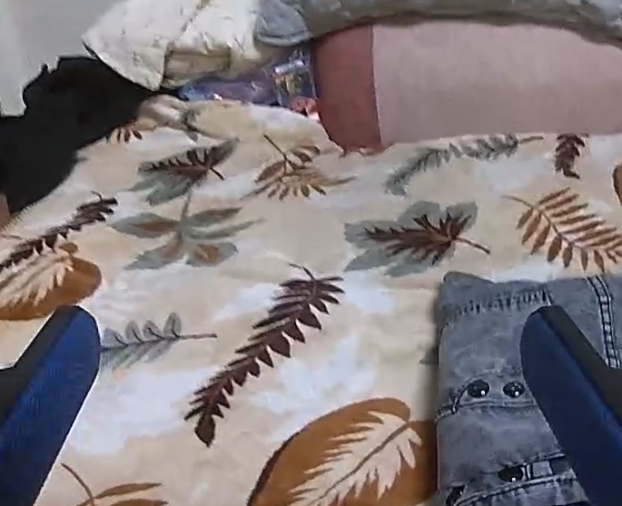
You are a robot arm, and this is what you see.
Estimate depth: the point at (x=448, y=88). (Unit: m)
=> 0.752
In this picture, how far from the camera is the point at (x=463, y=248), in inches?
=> 22.4
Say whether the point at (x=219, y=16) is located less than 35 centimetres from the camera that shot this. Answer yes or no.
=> No
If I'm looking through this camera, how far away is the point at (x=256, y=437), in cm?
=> 40.3
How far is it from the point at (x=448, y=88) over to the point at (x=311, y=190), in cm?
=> 25.1
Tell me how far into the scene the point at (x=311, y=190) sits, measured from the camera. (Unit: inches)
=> 27.9
